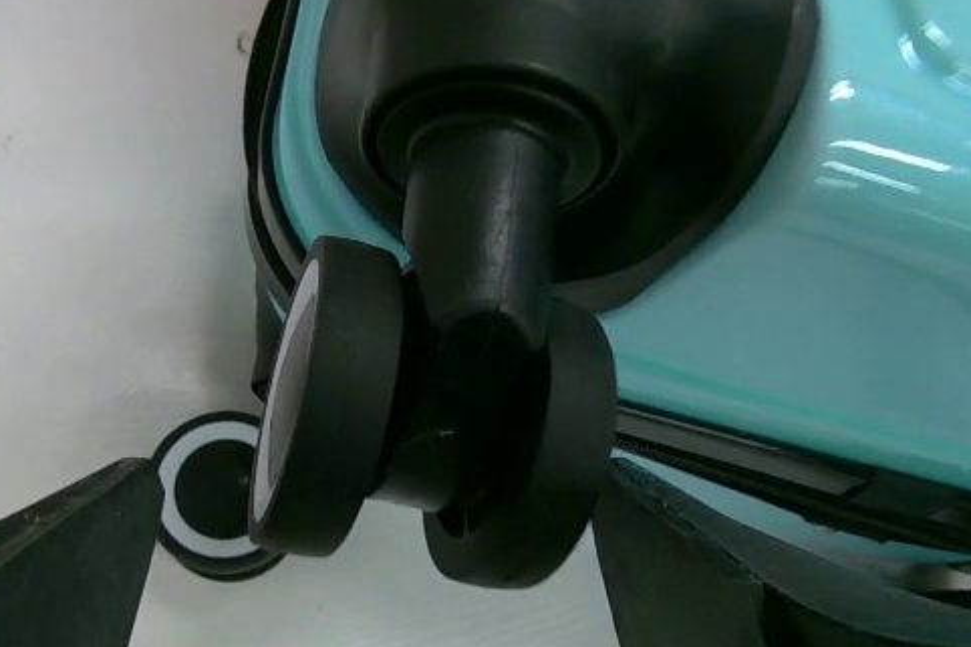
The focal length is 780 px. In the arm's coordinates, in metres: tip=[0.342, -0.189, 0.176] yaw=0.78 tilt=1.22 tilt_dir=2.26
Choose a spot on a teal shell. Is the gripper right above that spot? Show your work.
Teal shell: pixel (853, 319)
Where the gripper would land: (358, 475)
Offset right in the image ~ 0.105 m
Offset up in the image ~ 0.035 m
Image right, in the arm's axes = (cos(yaw), sin(yaw)) = (cos(0.78), sin(0.78)) = (0.711, 0.703)
Image up, in the arm's axes = (-sin(yaw), cos(yaw)) = (-0.703, 0.711)
Move = offset right * image right + offset up * image up = 0.105 * (0.711, 0.703) + 0.035 * (-0.703, 0.711) = (0.050, 0.099) m
Target = tip + move = (0.342, -0.189) + (0.050, 0.099) = (0.392, -0.090) m
Distance to move = sqrt(0.050**2 + 0.099**2) = 0.111 m
Lined up (within 0.02 m)? 0.111 >= 0.02, so no
